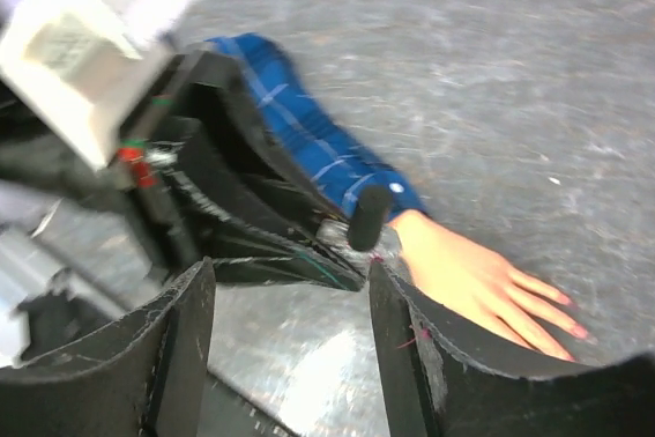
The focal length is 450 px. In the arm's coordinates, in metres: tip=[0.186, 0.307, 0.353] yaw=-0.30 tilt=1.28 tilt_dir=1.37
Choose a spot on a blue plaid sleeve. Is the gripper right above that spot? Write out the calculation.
Blue plaid sleeve: pixel (340, 164)
Spot straight below the gripper: (410, 356)
Gap right in the picture ≈ -0.053 m
Gap up in the picture ≈ 0.204 m
Picture right, in the arm's axes = (cos(yaw), sin(yaw)) = (cos(-0.30), sin(-0.30)) = (0.955, -0.296)
Picture up, in the arm's axes = (-sin(yaw), cos(yaw)) = (0.296, 0.955)
Move = gap right · picture right + gap up · picture up = -0.053 · (0.955, -0.296) + 0.204 · (0.296, 0.955) = (0.010, 0.211) m
New position = tip + move = (0.186, 0.307) + (0.010, 0.211) = (0.196, 0.518) m
Length of the move = √(0.010² + 0.211²) = 0.211 m
Lined up (within 0.02 m)? 0.211 ≥ 0.02, so no
